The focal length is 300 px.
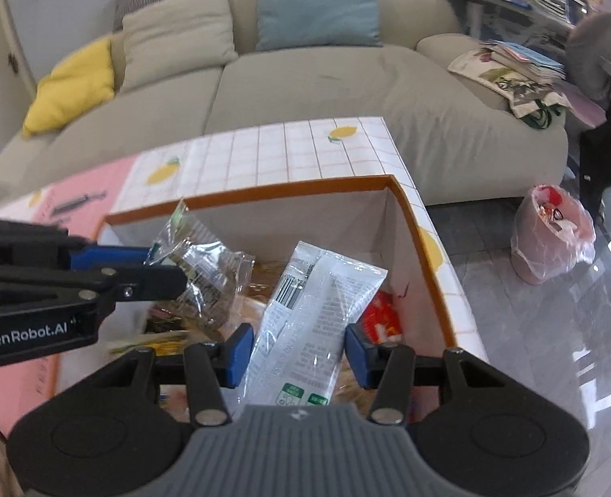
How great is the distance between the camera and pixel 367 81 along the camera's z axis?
0.640 metres

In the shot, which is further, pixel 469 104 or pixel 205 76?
pixel 205 76

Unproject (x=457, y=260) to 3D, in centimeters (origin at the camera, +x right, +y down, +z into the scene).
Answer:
(43.8, 3.2, 78.5)

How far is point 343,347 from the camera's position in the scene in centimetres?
13.9

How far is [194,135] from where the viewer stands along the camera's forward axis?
0.607 m

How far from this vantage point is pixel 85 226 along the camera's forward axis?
1.412 feet

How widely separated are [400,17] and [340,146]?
0.929m

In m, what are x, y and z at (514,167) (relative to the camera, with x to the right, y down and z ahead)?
(0.564, -0.223, 0.645)

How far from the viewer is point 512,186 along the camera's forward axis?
68.4 centimetres

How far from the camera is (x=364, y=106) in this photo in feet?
1.931

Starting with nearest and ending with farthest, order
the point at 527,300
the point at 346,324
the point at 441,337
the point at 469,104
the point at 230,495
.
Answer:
the point at 230,495
the point at 346,324
the point at 441,337
the point at 469,104
the point at 527,300

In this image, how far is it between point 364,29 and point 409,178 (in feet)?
2.473

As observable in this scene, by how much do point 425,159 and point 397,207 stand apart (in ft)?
1.542

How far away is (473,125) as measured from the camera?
600 millimetres

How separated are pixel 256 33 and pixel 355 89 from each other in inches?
23.54

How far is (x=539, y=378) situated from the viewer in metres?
0.556

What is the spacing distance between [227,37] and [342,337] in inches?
43.45

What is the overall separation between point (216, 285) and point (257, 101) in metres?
0.600

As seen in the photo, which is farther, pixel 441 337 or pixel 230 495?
pixel 441 337

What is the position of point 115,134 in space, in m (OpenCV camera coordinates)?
(-0.501, -0.310, 0.641)

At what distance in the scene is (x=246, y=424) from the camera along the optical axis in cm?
5.1

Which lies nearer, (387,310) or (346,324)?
(346,324)

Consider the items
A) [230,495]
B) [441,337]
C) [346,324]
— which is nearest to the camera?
[230,495]
